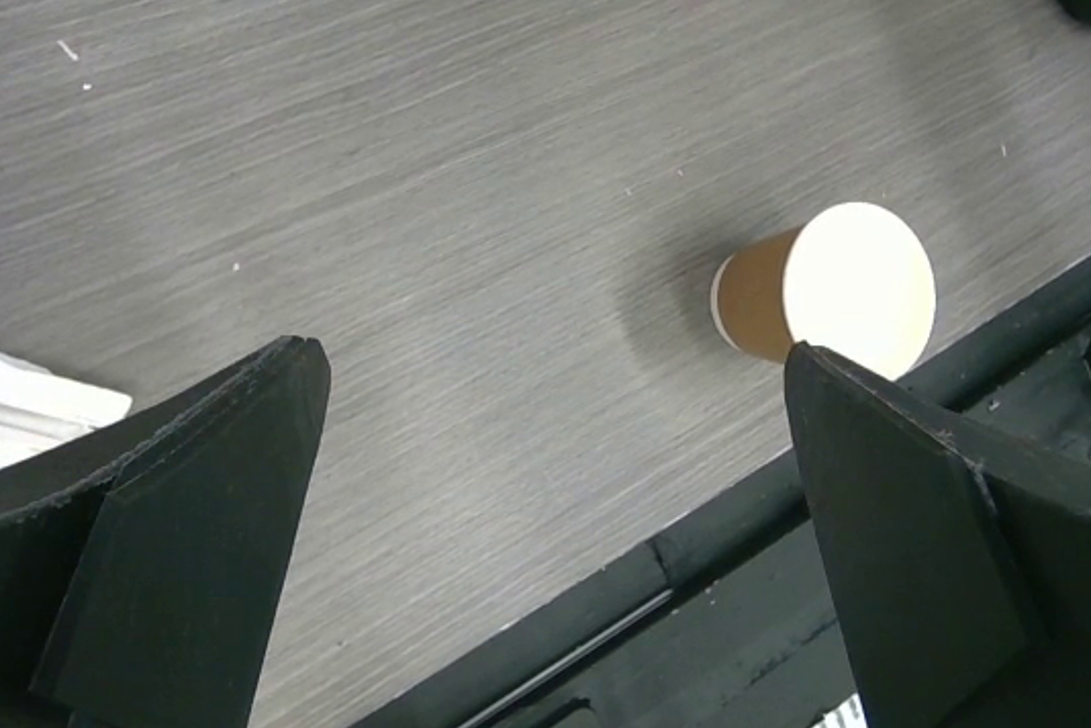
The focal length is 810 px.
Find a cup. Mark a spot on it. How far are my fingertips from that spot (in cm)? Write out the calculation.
Where the fingertips would meet: pixel (553, 356), depth ≈ 14.9 cm
Cup: pixel (840, 283), depth ≈ 37.5 cm
Ahead = object depth - fingertip depth = 37.5 - 14.9 = 22.6 cm
Right of the fingertips ≈ 12.9 cm
Down from the fingertips ≈ -0.6 cm
Straight-line distance = sqrt(ahead^2 + right^2 + down^2) = sqrt(22.6^2 + 12.9^2 + (-0.6)^2) = 26.0 cm
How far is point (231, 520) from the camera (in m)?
0.107
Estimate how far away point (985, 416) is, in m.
0.519
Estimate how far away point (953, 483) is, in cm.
8.7
